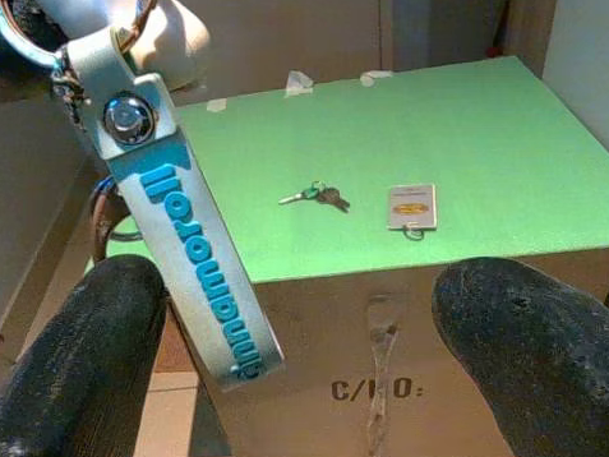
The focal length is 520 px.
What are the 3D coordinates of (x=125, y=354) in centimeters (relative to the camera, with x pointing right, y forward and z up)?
(-2.8, 7.9, -2.0)

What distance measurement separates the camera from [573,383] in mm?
68

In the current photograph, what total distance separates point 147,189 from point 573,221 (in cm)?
53.9

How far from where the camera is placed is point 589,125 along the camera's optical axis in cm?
65.0

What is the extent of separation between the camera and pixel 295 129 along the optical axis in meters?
0.748

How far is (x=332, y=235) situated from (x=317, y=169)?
127 mm

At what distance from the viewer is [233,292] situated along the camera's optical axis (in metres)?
0.090

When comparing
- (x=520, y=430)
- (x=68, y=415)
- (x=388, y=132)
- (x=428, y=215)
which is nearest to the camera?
(x=68, y=415)

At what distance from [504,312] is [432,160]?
0.579 m

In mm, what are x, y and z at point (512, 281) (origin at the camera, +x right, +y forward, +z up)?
(34, 86, -9)

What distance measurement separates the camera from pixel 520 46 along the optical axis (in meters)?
1.042

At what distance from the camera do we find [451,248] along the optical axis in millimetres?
526

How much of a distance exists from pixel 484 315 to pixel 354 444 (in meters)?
0.762

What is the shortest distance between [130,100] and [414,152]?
0.607 metres

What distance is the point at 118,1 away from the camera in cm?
9.5

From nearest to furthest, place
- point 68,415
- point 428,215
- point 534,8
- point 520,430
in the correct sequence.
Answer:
point 68,415 < point 520,430 < point 428,215 < point 534,8

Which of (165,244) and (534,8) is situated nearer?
(165,244)

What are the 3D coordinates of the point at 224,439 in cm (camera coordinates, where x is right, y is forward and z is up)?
(-14.3, 89.6, -37.6)

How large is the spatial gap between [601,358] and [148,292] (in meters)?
0.071

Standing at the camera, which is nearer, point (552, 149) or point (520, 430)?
point (520, 430)

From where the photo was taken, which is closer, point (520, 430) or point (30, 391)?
point (30, 391)

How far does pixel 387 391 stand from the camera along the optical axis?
67.9 centimetres

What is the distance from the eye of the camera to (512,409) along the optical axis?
82 millimetres
